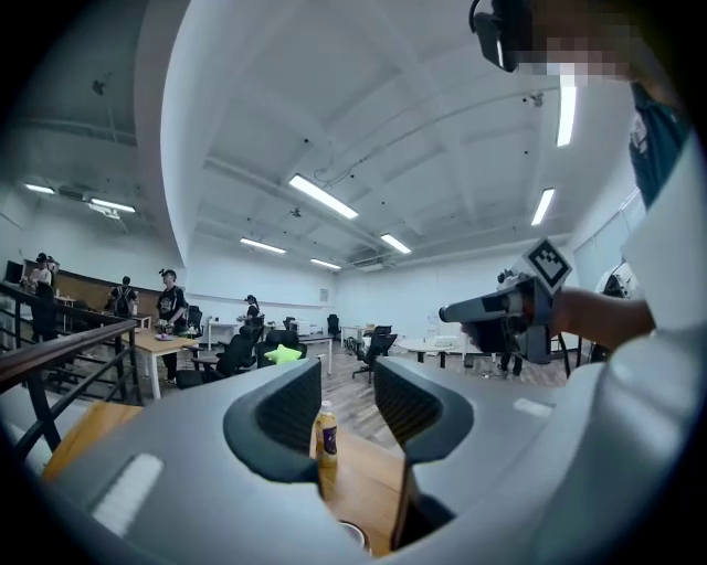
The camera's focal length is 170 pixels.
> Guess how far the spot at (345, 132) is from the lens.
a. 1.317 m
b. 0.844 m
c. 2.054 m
c. 2.054 m
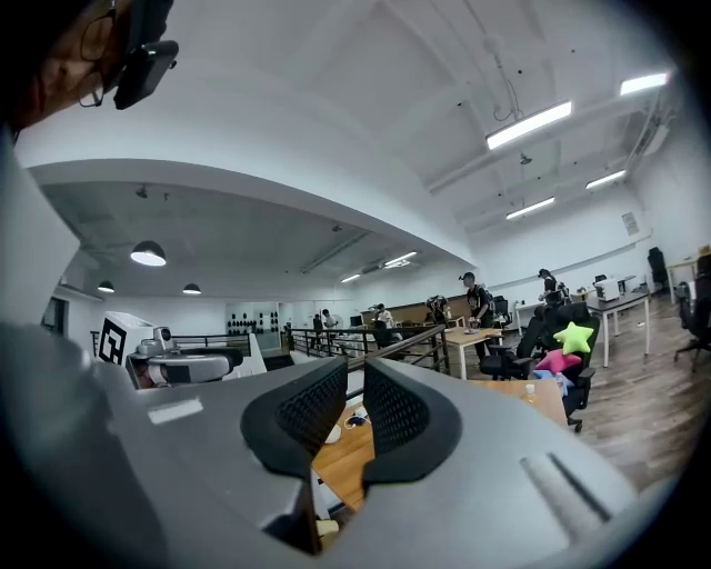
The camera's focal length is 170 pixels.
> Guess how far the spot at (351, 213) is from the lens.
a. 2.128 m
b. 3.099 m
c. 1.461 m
c. 1.461 m
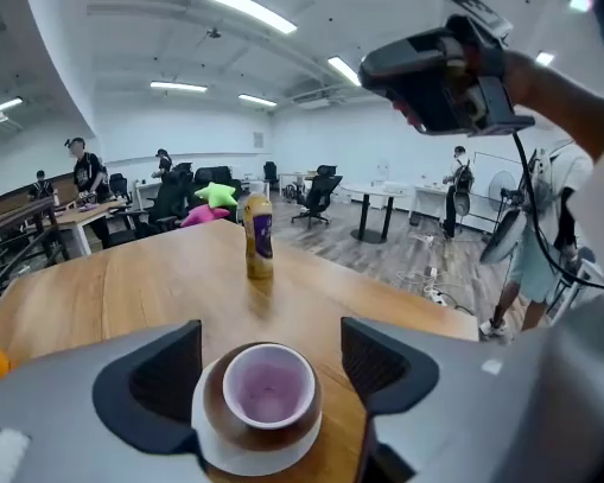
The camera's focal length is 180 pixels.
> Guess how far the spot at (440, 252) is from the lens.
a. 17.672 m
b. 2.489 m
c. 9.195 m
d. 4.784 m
b. 2.489 m
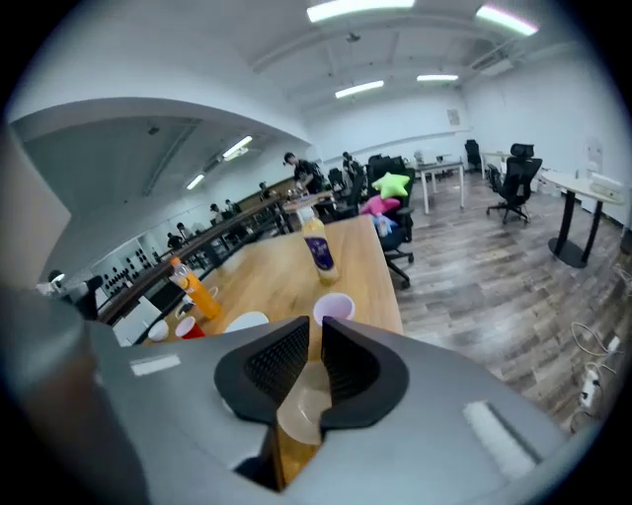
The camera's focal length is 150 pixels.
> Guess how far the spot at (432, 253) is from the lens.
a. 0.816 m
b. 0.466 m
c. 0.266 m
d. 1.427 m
d. 1.427 m
